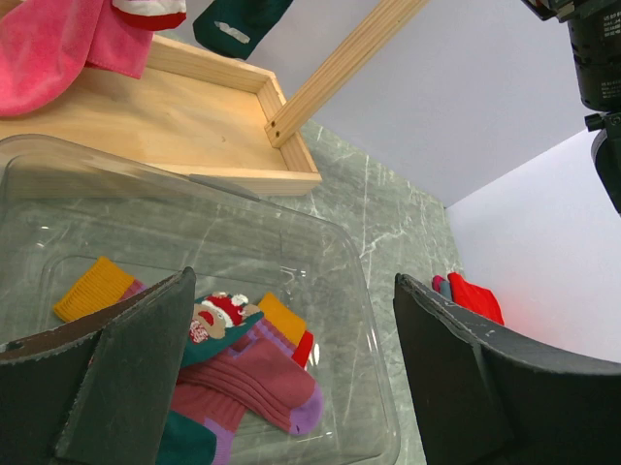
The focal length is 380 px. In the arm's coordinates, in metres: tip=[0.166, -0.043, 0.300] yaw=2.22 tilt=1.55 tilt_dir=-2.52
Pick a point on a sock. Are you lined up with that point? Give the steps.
Sock: at (151, 15)
Going straight down, the gripper lands at: (79, 407)
Offset right in the picture ≈ -0.095 m (measured parallel to the ground, though from here the point appears right of the landing spot)
Offset up in the picture ≈ 0.348 m
Picture right, in the arm's axes = (cos(yaw), sin(yaw)) = (cos(2.22), sin(2.22)) = (-0.605, 0.797)
Picture up, in the arm's axes = (-sin(yaw), cos(yaw)) = (-0.797, -0.605)
Move = offset right × picture right + offset up × picture up = -0.095 × (-0.605, 0.797) + 0.348 × (-0.797, -0.605) = (-0.220, -0.286) m
Target = tip + move = (0.166, -0.043) + (-0.220, -0.286) = (-0.054, -0.329) m
Distance to move = √((-0.220)² + (-0.286)²) = 0.361 m
Lined up (within 0.02 m)? 0.361 ≥ 0.02, so no
